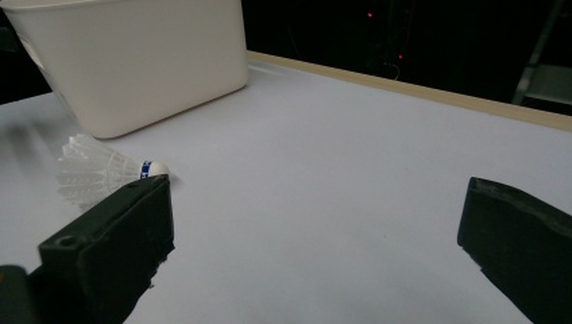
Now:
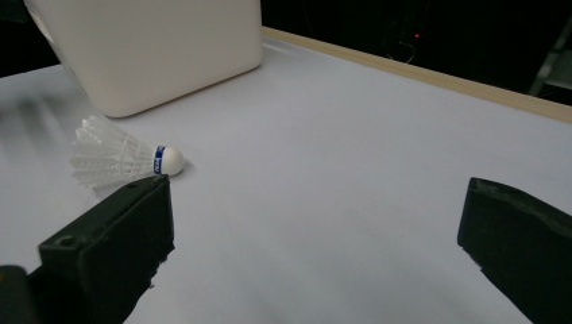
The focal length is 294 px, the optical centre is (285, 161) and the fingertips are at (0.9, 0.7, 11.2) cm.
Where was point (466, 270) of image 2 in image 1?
[461, 273]
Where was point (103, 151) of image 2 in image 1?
[89, 167]
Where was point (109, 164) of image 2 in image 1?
[96, 179]
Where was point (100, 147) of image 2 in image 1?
[86, 163]
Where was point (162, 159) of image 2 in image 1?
[149, 174]
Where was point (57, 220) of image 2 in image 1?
[43, 234]
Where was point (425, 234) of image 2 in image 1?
[418, 239]
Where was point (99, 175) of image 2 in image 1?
[86, 191]
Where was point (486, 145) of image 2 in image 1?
[470, 150]
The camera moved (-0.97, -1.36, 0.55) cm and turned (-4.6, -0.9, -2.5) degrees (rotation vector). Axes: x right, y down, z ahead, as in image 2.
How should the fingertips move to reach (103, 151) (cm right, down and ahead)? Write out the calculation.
Same point in image 1: (89, 167)
Lens distortion: small
With the camera's turn undone = (89, 167) rotated by (4.6, 0.9, 2.5) degrees = (96, 135)
Parallax in y = 135 - 151 = -16 px
Pixels from centre = 135 - 161 = -26 px
Depth = (focal length * move down - pixels from centre * move ahead) / parallax = (294 * (-1.36) - (-26) * 0.55) / (-16) = (-399.84 - (-14.3)) / (-16) = -385.54 / (-16) = 24.1 cm
Right of the camera ≈ -15.1 cm
Down from the camera ≈ -0.8 cm
From the fingertips = (right, down, depth) - fingertips = (-15.1, -0.8, 24.1) - (0.9, 0.7, 11.2) = (-16.0, -1.5, 12.9) cm
Is that point where the fingertips would close? no
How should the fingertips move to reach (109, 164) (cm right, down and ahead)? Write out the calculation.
Same point in image 1: (96, 179)
Lens distortion: small
With the camera's turn undone = (96, 179) rotated by (4.6, 0.9, 2.5) degrees = (102, 147)
Parallax in y = 147 - 164 = -17 px
Pixels from centre = 147 - 161 = -14 px
Depth = (focal length * move down - pixels from centre * move ahead) / parallax = (294 * (-1.36) - (-14) * 0.55) / (-17) = (-399.84 - (-7.7)) / (-17) = -392.14 / (-17) = 23.1 cm
Right of the camera = (x - centre x) * depth / focal length = (109 - 285) * 23.1 / 294 = -13.8 cm
Down from the camera = (y - centre y) * depth / focal length = (164 - 161) * 23.1 / 294 = 0.2 cm
From the fingertips = (right, down, depth) - fingertips = (-13.8, 0.2, 23.1) - (0.9, 0.7, 11.2) = (-14.7, -0.5, 11.9) cm
Is that point where the fingertips would close? no
